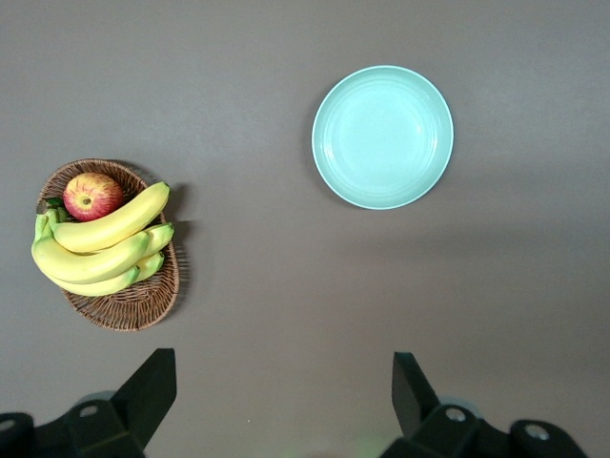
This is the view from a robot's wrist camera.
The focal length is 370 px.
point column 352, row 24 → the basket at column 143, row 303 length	53.9 cm
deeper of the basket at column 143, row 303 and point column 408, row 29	the basket at column 143, row 303
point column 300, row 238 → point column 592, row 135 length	45.1 cm
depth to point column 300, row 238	58.6 cm
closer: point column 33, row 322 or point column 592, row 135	point column 592, row 135
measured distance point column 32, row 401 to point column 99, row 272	38.8 cm
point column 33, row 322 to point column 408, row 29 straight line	77.5 cm
